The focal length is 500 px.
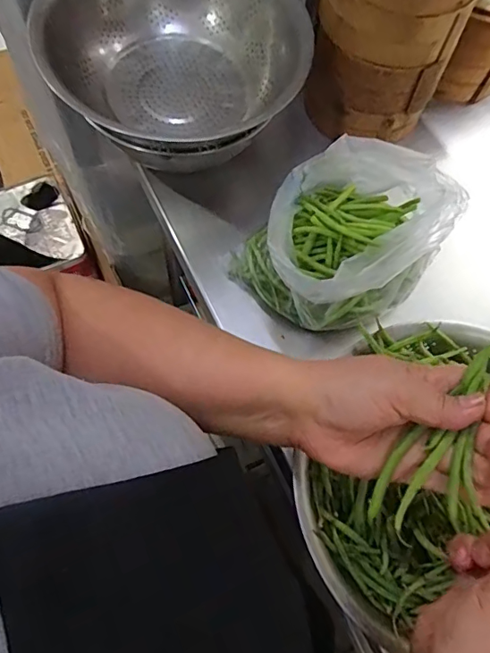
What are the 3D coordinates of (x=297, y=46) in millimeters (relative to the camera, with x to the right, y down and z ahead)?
(51, -272, 489)

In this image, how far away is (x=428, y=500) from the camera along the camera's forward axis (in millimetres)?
368

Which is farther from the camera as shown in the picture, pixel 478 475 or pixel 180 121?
pixel 180 121

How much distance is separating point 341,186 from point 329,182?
18 mm

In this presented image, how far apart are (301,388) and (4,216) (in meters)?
0.99

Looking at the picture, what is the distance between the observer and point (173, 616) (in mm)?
370

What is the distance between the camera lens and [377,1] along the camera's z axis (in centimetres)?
45.2

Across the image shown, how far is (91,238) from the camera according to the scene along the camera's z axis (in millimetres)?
946

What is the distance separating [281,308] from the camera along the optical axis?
0.49 m

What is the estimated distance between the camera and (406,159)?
45.6 cm

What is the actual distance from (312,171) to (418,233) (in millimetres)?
104

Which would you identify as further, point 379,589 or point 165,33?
point 165,33

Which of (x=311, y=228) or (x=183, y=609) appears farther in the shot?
(x=311, y=228)

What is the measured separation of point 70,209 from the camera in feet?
3.72

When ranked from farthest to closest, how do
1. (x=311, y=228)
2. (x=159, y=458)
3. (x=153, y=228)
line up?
(x=153, y=228)
(x=311, y=228)
(x=159, y=458)

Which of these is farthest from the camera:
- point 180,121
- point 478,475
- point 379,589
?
point 180,121

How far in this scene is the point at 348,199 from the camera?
1.597 ft

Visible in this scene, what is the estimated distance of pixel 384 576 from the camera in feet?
1.22

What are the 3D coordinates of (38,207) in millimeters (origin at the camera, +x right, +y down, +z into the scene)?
(-458, -264, 1122)

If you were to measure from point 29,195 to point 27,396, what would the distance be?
1053mm

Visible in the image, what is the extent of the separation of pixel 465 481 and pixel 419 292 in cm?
27.5

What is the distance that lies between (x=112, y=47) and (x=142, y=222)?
15.05 inches

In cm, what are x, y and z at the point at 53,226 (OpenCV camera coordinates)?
(-42.1, -22.0, 110.9)
